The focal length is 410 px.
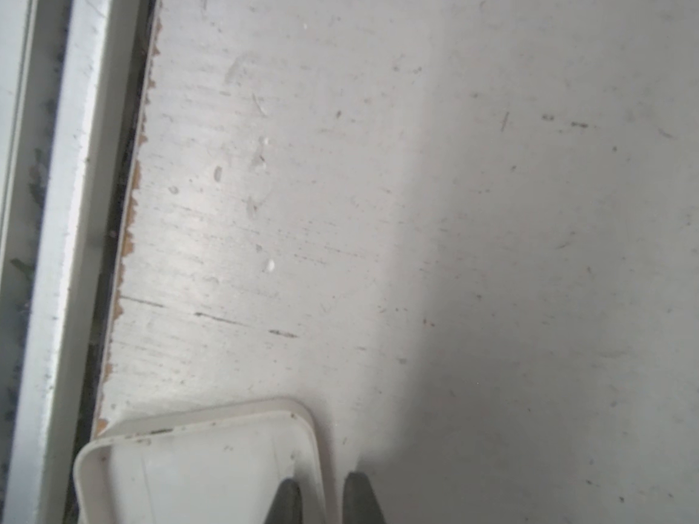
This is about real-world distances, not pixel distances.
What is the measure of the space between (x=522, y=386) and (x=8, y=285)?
0.13 metres

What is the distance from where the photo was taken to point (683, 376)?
106 millimetres

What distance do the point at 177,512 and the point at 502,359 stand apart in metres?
0.09

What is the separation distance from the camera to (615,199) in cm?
10.4

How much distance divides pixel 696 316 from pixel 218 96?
0.12m

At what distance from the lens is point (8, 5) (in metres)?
0.09

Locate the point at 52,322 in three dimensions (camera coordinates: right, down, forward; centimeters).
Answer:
(-7.1, 1.4, 8.8)

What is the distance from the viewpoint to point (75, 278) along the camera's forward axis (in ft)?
0.29

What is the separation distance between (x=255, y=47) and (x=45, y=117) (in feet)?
0.17

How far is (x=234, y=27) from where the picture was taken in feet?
0.31

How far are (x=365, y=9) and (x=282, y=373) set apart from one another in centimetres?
8.3

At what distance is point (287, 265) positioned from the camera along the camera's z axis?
0.10 meters

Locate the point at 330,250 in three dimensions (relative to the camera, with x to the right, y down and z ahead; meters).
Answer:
(-0.005, -0.002, 0.097)

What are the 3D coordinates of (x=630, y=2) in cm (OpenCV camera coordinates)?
(6.4, -5.7, 10.3)

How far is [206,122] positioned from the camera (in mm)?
94

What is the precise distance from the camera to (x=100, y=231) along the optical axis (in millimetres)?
92

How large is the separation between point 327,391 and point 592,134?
0.09 metres

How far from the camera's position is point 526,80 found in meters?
0.10
